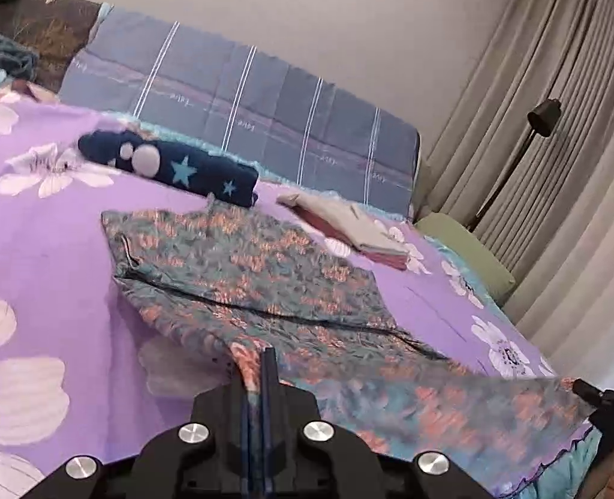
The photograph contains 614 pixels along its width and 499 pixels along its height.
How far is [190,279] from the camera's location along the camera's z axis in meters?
0.40

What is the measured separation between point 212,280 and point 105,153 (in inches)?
16.64

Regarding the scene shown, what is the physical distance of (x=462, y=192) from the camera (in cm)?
176.6

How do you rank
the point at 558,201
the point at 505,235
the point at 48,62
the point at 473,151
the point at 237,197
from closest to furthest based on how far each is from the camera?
the point at 237,197
the point at 48,62
the point at 558,201
the point at 505,235
the point at 473,151

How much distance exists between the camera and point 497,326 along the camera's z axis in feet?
2.78

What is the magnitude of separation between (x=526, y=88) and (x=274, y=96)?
4.162 ft

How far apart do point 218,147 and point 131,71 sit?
400mm

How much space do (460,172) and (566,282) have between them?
0.82 m

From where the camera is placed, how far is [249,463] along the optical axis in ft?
0.25

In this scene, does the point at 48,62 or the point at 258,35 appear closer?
the point at 48,62

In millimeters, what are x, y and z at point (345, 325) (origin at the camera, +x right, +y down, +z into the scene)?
(52, 100, 484)

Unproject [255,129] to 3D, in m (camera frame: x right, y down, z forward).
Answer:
(-0.173, -0.424, 1.250)

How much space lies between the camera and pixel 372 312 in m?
0.55

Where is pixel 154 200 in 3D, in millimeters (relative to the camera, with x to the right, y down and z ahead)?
(-241, -81, 548)

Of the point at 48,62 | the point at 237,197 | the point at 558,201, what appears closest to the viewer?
the point at 237,197

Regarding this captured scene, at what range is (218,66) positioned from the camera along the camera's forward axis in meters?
1.18

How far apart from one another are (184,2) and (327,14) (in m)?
0.62

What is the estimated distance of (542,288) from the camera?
1.33 meters

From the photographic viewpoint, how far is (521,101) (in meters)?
1.51

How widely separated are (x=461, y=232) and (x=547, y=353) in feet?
2.15

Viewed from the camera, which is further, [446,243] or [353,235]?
[446,243]

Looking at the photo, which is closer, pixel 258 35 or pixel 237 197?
pixel 237 197

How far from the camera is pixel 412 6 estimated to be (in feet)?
4.95
